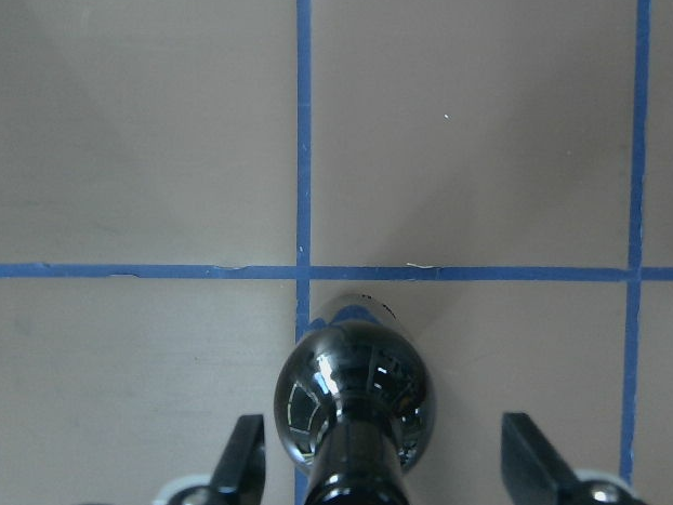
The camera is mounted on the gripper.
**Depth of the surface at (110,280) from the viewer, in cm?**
I'd estimate 40.2 centimeters.

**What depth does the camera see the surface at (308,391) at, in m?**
Roughly 0.219 meters from the viewpoint.

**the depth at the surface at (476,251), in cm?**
Somewhere near 39.2 centimeters.

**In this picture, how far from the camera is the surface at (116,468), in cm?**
Roughly 40.9 centimeters from the viewpoint.

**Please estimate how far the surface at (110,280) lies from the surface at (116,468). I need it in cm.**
Best guess: 15.4 centimeters.

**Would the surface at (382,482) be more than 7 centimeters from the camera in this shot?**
Yes

